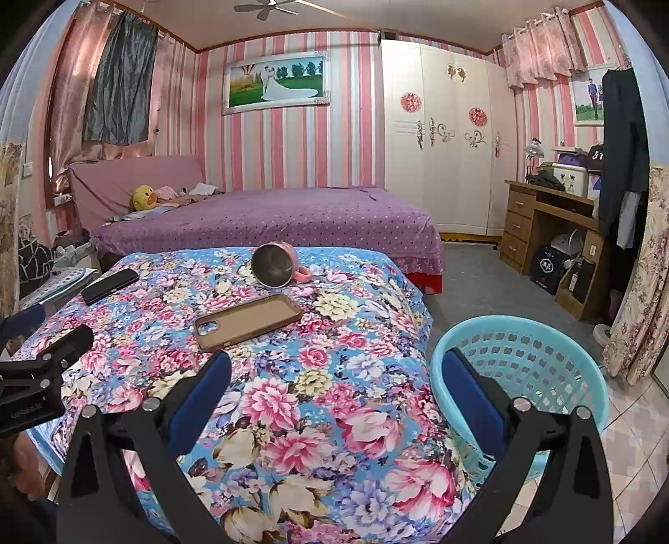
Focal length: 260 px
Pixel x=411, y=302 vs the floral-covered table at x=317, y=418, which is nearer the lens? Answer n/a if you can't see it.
floral-covered table at x=317, y=418
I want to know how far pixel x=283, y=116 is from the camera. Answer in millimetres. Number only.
2612
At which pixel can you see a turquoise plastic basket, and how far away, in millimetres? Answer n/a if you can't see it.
x=530, y=372, 300 millimeters
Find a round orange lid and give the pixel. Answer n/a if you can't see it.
n/a
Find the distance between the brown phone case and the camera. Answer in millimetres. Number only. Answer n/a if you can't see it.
341
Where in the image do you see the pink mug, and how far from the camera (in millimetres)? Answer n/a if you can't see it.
x=276, y=264, 470 millimeters
